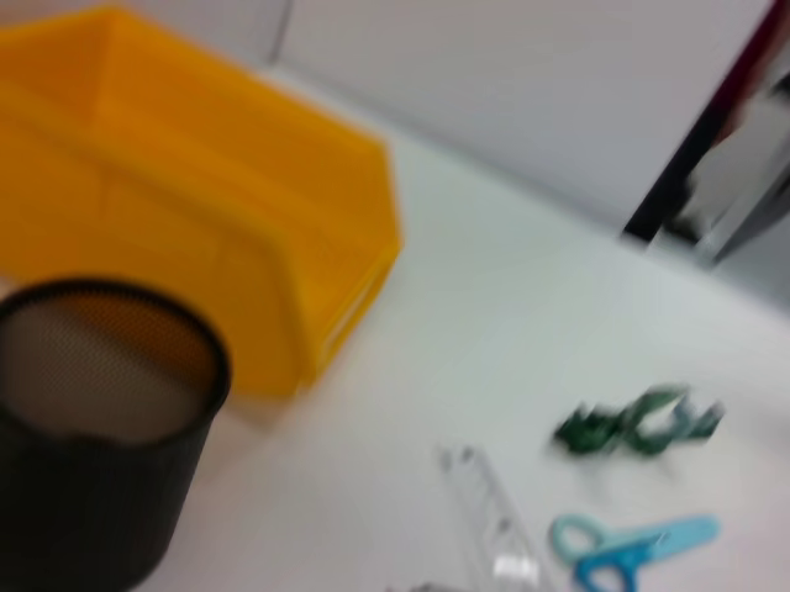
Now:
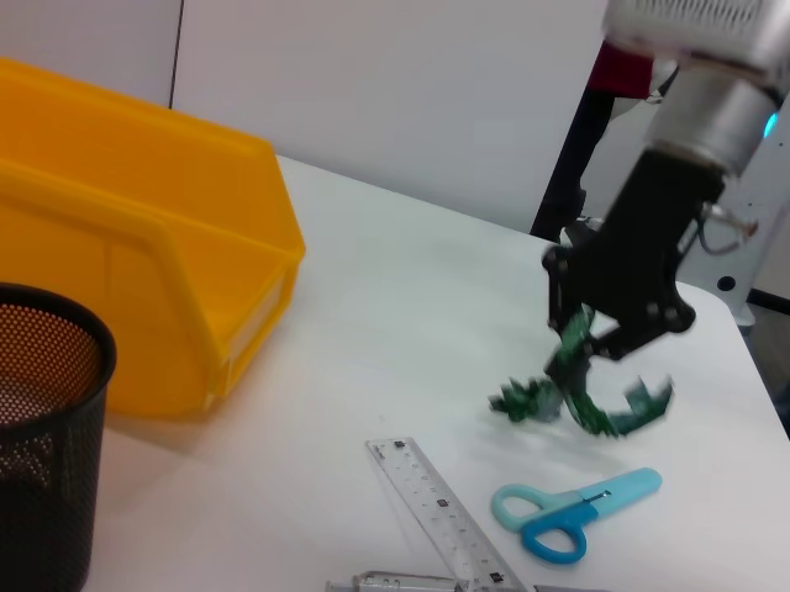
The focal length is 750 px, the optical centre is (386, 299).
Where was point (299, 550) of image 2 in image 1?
[363, 551]
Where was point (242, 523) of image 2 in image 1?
[313, 515]
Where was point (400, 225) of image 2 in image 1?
[496, 205]
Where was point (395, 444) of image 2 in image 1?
[465, 452]
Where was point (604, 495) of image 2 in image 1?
[662, 536]
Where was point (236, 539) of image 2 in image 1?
[306, 531]
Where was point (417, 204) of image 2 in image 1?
[516, 182]
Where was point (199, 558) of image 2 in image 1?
[272, 545]
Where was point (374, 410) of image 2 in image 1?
[448, 411]
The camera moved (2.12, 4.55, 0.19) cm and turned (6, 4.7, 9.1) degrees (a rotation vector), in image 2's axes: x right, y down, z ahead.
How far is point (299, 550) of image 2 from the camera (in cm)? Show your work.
Same point in image 1: (363, 551)
Lens distortion: small
With the camera's turn undone = (363, 551) rotated by (-6, -4.7, -9.1) degrees = (348, 648)
Disparity in y = 648 − 550 = 98 px
Pixels from centre = 648 − 299 = 349 px
Depth = (focal length × move down − pixels from centre × move ahead) ÷ disparity = (750 × 4.55 − 349 × 0.19) ÷ 98 = (3412.5 − 66.31) ÷ 98 = 3346.19 ÷ 98 = 34.1 cm
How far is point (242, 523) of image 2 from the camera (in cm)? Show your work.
Same point in image 1: (313, 515)
Lens distortion: small
With the camera's turn undone = (313, 515) rotated by (-6, -4.7, -9.1) degrees = (290, 620)
Disparity in y = 620 − 523 = 97 px
Pixels from centre = 620 − 299 = 321 px
Depth = (focal length × move down − pixels from centre × move ahead) ÷ disparity = (750 × 4.55 − 321 × 0.19) ÷ 97 = (3412.5 − 60.99) ÷ 97 = 3351.51 ÷ 97 = 34.6 cm
